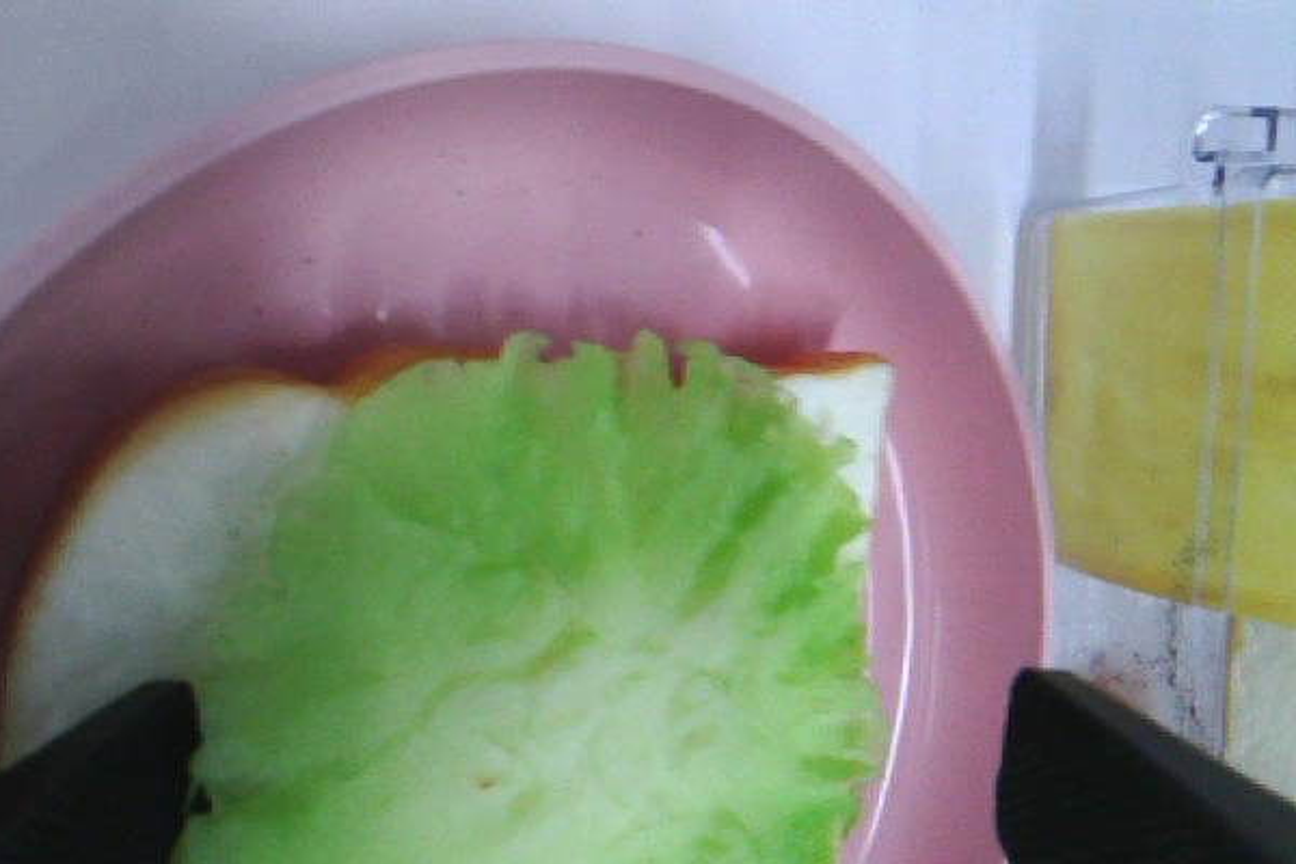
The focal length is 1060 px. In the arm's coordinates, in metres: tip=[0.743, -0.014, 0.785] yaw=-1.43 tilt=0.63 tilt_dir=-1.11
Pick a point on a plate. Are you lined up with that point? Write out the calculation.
Plate: pixel (562, 173)
Going straight down, the gripper lands at: (495, 685)
Error right in the image ≈ 0.021 m
Error up in the image ≈ 0.068 m
Image right, in the arm's axes = (cos(yaw), sin(yaw)) = (cos(-1.43), sin(-1.43)) = (0.140, -0.990)
Image up, in the arm's axes = (-sin(yaw), cos(yaw)) = (0.990, 0.140)
Move = error right * image right + error up * image up = 0.021 * (0.140, -0.990) + 0.068 * (0.990, 0.140) = (0.070, -0.011) m
New position = tip + move = (0.743, -0.014) + (0.070, -0.011) = (0.813, -0.025) m
Distance to move = sqrt(0.070^2 + (-0.011)^2) = 0.071 m
Lined up (within 0.02 m)? 0.071 >= 0.02, so no
